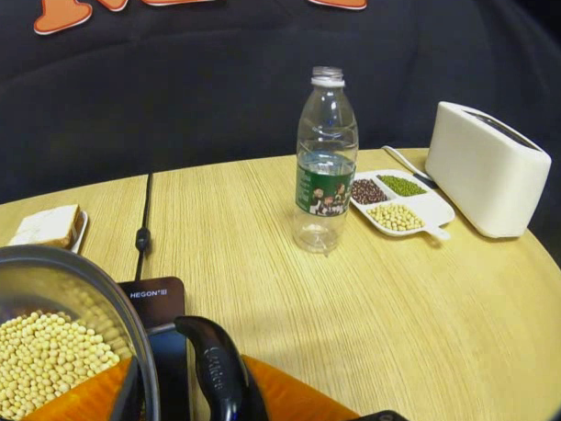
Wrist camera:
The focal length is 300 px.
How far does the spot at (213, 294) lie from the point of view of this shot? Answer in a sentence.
In camera coordinates, the spot at (213, 294) has a depth of 28.4 cm.
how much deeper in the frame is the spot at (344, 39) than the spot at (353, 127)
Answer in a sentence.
The extra depth of the spot at (344, 39) over the spot at (353, 127) is 25.0 cm.
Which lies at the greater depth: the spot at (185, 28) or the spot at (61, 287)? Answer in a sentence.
Seen from the camera, of the spot at (185, 28) and the spot at (61, 287) the further one is the spot at (185, 28).
